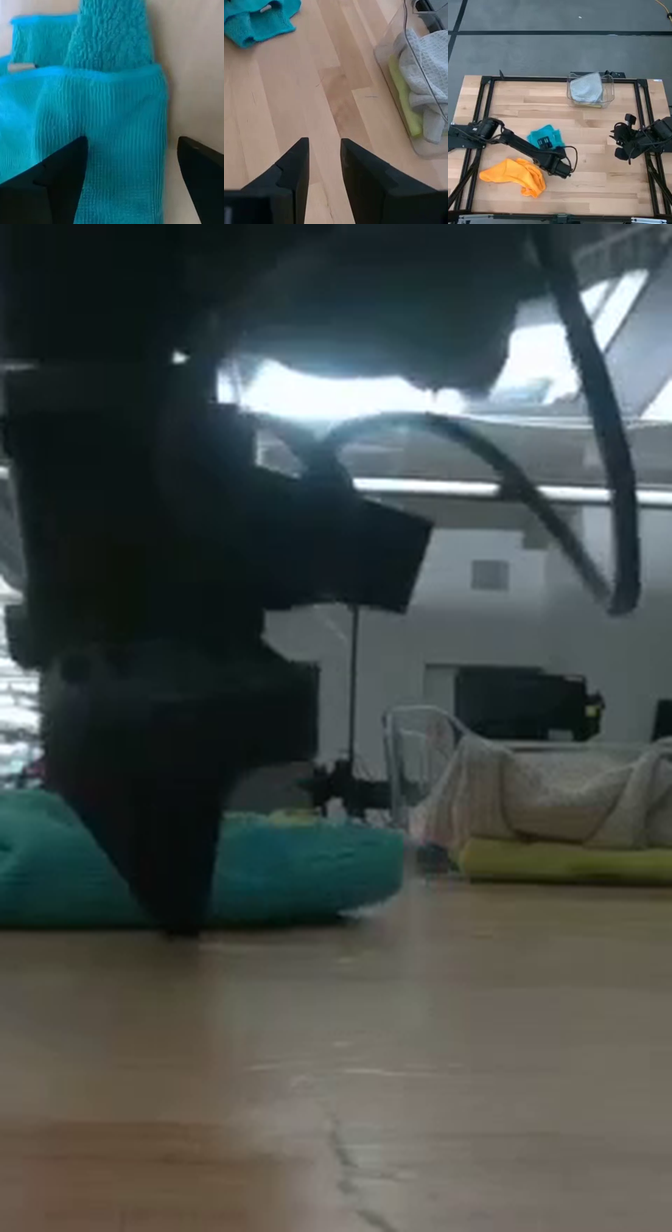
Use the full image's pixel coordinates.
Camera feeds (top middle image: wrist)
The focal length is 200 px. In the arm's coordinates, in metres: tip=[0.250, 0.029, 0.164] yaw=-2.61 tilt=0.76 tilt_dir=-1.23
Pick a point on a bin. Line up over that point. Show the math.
Bin: pixel (427, 147)
Where the gripper would land: (293, 175)
Gap right in the image ≈ 0.216 m
Gap up in the image ≈ 0.047 m
Image right, in the arm's axes = (cos(yaw), sin(yaw)) = (cos(-2.61), sin(-2.61)) = (-0.862, -0.507)
Image up, in the arm's axes = (-sin(yaw), cos(yaw)) = (0.507, -0.862)
Move = gap right × image right + gap up × image up = 0.216 × (-0.862, -0.507) + 0.047 × (0.507, -0.862) = (-0.162, -0.150) m
Goal = tip + move = (0.250, 0.029) + (-0.162, -0.150) = (0.088, -0.121) m
Length of the move = √((-0.162)² + (-0.150)²) = 0.221 m
Lined up before moving (within 0.02 m)? 0.221 ≥ 0.02, so no
